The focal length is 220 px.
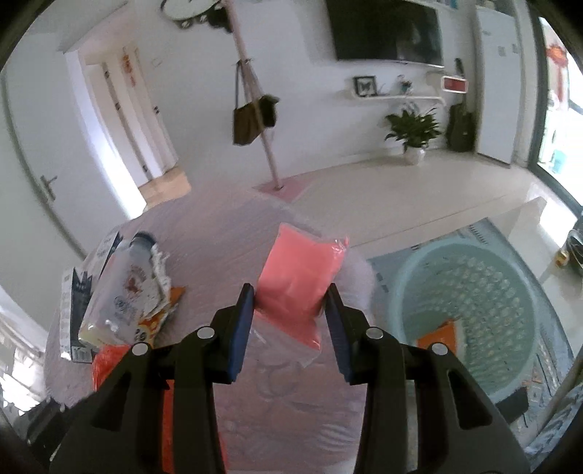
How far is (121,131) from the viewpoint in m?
2.138

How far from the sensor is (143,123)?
2292 mm

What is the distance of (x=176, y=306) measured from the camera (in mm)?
225

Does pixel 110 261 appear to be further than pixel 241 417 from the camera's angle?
Yes

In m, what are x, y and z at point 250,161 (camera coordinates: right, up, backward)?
(-0.318, 0.598, -1.688)

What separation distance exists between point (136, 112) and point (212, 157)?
185.2 centimetres

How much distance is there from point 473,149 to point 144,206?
12.257ft

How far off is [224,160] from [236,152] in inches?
4.68

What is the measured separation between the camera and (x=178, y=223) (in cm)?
33.9

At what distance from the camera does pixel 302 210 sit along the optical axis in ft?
4.893

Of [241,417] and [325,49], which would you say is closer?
[241,417]

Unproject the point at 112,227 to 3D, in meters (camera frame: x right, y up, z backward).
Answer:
(-1.509, 0.080, -1.453)

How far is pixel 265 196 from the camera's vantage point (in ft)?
1.086

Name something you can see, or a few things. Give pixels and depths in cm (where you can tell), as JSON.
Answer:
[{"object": "printed carton", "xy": [75, 313]}, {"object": "pink packet", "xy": [301, 277], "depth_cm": 11.4}, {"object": "pale green perforated basket", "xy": [470, 303], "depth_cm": 32.3}, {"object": "clear plastic bottle", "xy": [123, 287]}, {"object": "orange scrap", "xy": [437, 338]}]

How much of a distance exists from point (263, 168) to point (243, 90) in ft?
2.245

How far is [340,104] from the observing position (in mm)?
1489

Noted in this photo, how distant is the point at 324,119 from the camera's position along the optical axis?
1.559 m

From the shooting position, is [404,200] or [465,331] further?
[404,200]
